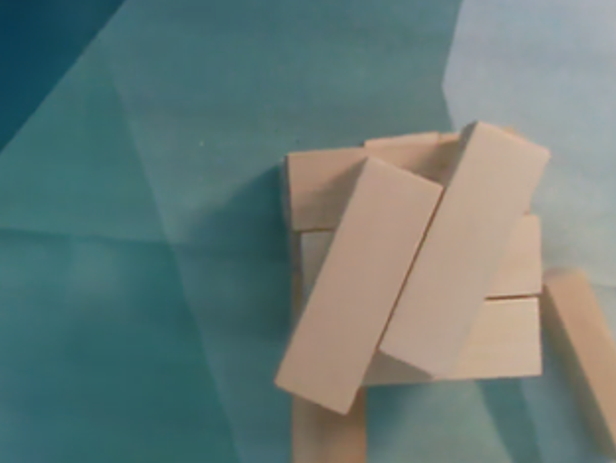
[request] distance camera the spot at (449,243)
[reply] 27.5 centimeters
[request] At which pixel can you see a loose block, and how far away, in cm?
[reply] (599,363), 34.5 centimeters
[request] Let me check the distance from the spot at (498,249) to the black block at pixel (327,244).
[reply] I don't see any black block in this image.
